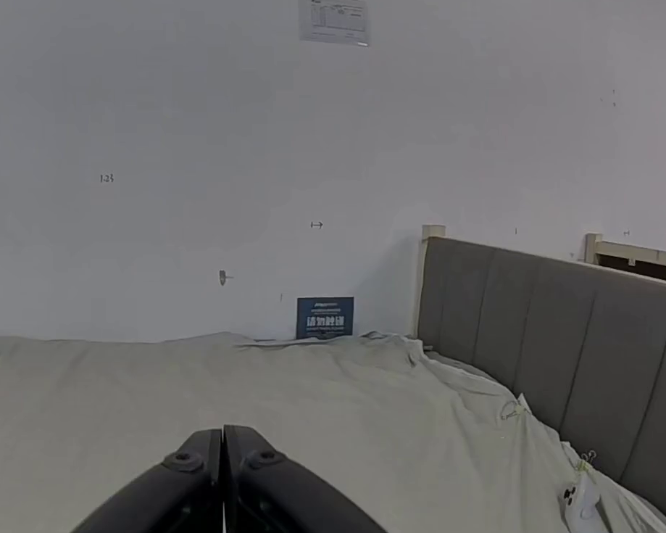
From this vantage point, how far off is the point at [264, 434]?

637 mm

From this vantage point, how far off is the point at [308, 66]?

1121 mm

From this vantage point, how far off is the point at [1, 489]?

368 mm

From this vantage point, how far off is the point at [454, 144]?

1287 mm

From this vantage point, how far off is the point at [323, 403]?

765 mm

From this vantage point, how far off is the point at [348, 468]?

569 mm

